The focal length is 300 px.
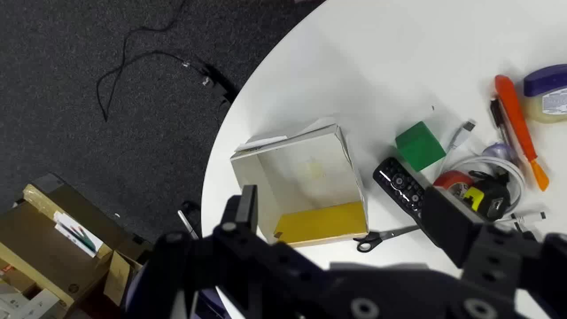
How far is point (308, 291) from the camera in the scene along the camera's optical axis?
0.078 m

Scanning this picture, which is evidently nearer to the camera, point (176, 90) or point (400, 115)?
point (400, 115)

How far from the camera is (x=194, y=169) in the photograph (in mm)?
1579

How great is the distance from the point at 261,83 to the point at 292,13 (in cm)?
76.3

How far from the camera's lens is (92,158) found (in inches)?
67.95

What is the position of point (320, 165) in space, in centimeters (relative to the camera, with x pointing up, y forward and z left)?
(-1.3, 55.7, -7.6)

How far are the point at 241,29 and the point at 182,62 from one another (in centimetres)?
31.6

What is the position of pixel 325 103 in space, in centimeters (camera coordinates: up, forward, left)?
(9.4, 51.1, -7.9)

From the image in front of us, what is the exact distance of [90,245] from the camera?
1797mm

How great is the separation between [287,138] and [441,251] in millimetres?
376

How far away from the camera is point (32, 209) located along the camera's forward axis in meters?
1.808

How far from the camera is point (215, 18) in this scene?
1.233 m

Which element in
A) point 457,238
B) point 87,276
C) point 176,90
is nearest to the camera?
point 457,238

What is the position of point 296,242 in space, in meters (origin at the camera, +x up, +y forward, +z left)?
(-0.144, 0.523, -0.030)

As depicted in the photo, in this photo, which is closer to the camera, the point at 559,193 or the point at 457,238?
the point at 457,238

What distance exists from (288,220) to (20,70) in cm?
180.2

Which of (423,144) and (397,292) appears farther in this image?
(423,144)

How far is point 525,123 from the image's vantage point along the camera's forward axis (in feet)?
1.442

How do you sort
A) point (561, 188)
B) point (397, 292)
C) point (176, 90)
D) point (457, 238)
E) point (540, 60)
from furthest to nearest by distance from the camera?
1. point (176, 90)
2. point (561, 188)
3. point (540, 60)
4. point (457, 238)
5. point (397, 292)

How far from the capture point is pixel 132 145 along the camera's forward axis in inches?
63.48

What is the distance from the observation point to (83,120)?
162.7cm

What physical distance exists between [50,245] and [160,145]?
2.974 feet

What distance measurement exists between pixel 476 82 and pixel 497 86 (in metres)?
0.026
